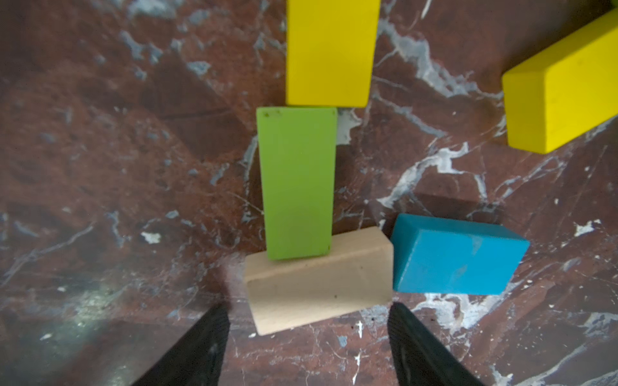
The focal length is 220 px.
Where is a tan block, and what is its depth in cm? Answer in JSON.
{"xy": [318, 280], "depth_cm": 8.6}
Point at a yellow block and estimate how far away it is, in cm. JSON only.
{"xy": [331, 50], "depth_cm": 6.1}
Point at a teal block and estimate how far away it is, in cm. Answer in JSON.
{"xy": [458, 254], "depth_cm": 9.3}
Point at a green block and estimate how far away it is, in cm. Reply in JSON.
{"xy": [298, 183], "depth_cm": 7.2}
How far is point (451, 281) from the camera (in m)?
0.099
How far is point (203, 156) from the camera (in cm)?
7.7
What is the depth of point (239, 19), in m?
0.065
